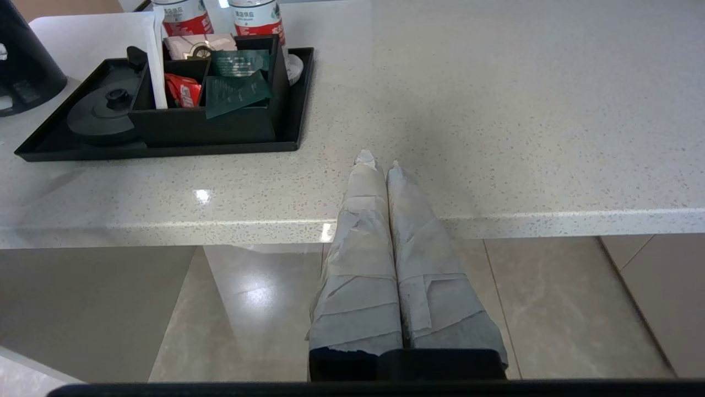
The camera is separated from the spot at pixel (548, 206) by 12.8 inches.
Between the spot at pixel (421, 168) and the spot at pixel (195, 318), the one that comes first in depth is the spot at pixel (421, 168).
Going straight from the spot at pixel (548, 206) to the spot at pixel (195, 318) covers 48.9 inches.
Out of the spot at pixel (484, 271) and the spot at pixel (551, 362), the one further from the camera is the spot at pixel (484, 271).
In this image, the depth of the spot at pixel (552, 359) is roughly 43.5 inches.
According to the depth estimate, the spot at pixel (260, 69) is 15.3 inches from the camera.
